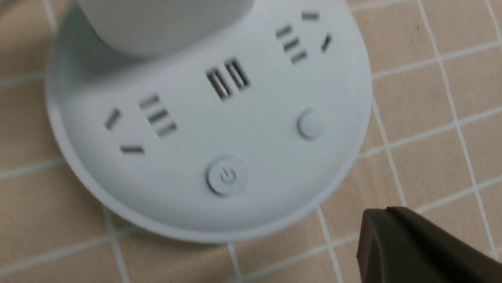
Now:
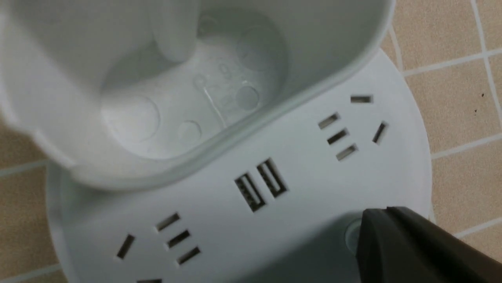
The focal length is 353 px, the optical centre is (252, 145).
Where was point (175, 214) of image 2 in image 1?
[155, 95]
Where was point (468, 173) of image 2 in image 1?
[409, 93]
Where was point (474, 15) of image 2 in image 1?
out of view
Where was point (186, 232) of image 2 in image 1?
[164, 110]
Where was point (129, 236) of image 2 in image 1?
[115, 110]
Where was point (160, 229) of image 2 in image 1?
[142, 107]
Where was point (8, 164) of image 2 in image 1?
[12, 73]
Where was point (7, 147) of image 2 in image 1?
[12, 58]
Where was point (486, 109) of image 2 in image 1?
[421, 39]
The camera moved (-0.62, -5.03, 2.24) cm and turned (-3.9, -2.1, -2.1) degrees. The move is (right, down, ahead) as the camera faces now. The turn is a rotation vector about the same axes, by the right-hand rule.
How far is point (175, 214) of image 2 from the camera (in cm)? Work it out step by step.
Match in image 1: (155, 95)
Lens distortion: small
Corrected for the turn = (155, 95) rotated by (3.9, 2.1, 2.1) degrees = (170, 67)
Shift in y = 67 - 214 = -147 px
Pixels from centre = 67 - 145 = -78 px
Depth = (focal length * move down - pixels from centre * move ahead) / shift = (353 * (-5.03) - (-78) * 2.24) / (-147) = (-1775.59 - (-174.72)) / (-147) = -1600.87 / (-147) = 10.9 cm
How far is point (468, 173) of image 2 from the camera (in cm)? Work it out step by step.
Match in image 1: (409, 93)
Lens distortion: small
Corrected for the turn = (409, 93) rotated by (3.9, 2.1, 2.1) degrees = (429, 73)
Shift in y = 73 - 173 = -100 px
Pixels from centre = 73 - 145 = -72 px
Depth = (focal length * move down - pixels from centre * move ahead) / shift = (353 * (-5.03) - (-72) * 2.24) / (-100) = (-1775.59 - (-161.28)) / (-100) = -1614.31 / (-100) = 16.1 cm
